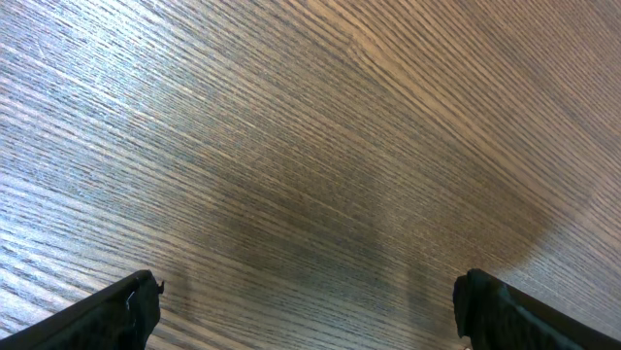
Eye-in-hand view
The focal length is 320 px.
Distance of the surface at column 281, row 271 from the lens? Tell me briefly. About 0.130 meters from the camera.
The surface at column 514, row 76 further away than the surface at column 199, row 119? Yes or no? yes
Determine the distance from the surface at column 427, row 87 to the surface at column 354, row 296. Tell me briefly. Straight line: 0.099 meters.
Work out whether the surface at column 82, row 274 or the surface at column 354, row 296 is the more distant one. Tell me briefly. It's the surface at column 354, row 296.
